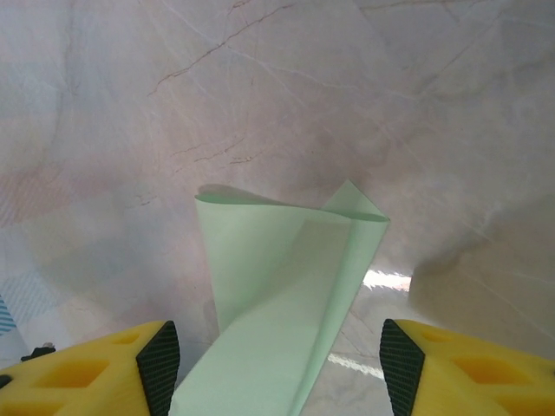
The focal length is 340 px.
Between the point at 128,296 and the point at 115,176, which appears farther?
the point at 128,296

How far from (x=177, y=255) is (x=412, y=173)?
119 mm

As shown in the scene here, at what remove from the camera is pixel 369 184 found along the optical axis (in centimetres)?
9.2

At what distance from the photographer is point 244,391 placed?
0.164m

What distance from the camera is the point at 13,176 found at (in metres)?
0.278

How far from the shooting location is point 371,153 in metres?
0.089

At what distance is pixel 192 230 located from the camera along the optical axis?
0.151m

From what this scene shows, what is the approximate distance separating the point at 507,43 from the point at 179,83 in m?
0.098

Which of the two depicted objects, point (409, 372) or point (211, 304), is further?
point (211, 304)

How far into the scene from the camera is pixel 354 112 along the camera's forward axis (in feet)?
0.287

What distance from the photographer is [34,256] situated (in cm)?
33.0

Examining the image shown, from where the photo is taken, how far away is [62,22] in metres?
0.154

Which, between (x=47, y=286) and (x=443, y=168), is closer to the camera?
(x=443, y=168)

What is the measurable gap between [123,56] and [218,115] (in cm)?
5.4

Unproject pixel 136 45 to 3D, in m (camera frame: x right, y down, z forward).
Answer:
(-0.052, -0.063, 0.129)

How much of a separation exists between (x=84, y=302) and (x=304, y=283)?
0.243m

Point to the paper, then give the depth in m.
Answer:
(286,287), 0.124 m

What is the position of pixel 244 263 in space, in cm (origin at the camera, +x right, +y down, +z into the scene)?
(-1.2, 2.1, 13.5)
